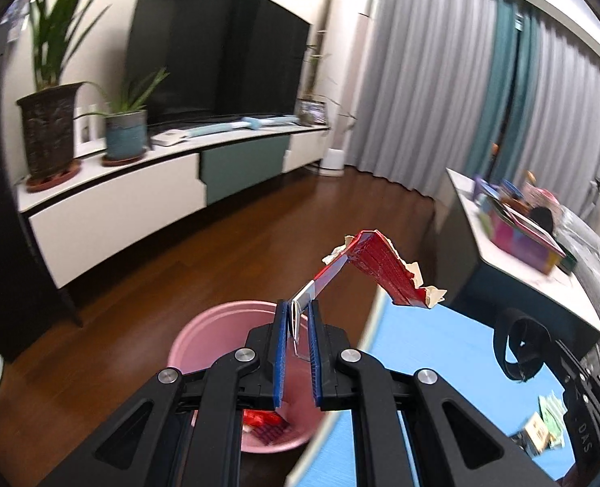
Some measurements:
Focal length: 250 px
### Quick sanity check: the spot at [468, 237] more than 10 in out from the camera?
Yep

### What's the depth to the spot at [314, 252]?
I'd say 41.5 in.

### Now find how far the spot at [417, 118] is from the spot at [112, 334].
They're about 96.1 in apart.

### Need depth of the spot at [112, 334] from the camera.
The depth is 21.0 in.

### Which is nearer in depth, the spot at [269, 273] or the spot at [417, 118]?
I'd say the spot at [269, 273].

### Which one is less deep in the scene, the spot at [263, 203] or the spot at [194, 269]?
The spot at [194, 269] is closer to the camera.

